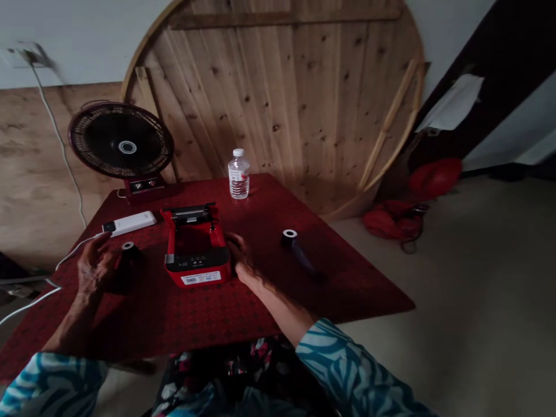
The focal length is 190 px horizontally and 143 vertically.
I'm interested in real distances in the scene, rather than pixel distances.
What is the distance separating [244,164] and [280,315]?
0.499 metres

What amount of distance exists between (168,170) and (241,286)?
0.769m

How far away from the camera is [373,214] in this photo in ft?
5.523

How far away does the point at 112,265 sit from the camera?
269mm

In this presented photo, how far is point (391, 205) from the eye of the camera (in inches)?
64.55

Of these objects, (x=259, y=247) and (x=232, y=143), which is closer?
(x=259, y=247)

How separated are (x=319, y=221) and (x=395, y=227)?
47.46 inches

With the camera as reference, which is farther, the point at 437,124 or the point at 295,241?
the point at 437,124

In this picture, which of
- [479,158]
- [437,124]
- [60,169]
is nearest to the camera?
[60,169]

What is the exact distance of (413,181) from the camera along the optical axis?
2125 mm

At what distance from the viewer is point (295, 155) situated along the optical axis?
109.4 centimetres

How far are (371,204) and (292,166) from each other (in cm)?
97.6

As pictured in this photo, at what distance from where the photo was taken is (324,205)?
59.29 inches

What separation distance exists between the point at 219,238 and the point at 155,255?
0.185 meters

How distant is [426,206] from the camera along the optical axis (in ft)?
5.607

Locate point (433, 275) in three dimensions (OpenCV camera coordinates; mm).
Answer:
(889, 536, 1501)

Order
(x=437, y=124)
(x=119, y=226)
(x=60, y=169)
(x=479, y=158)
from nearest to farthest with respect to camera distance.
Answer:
(x=119, y=226) < (x=60, y=169) < (x=437, y=124) < (x=479, y=158)

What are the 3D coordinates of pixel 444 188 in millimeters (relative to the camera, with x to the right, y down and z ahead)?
(1543, -266, 2451)

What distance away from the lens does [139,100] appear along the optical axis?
58.0cm

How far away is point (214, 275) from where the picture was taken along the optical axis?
0.335 m

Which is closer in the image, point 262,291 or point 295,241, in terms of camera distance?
point 262,291

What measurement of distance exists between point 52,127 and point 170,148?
0.460m

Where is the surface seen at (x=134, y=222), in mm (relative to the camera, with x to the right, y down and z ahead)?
(-423, 56, 458)
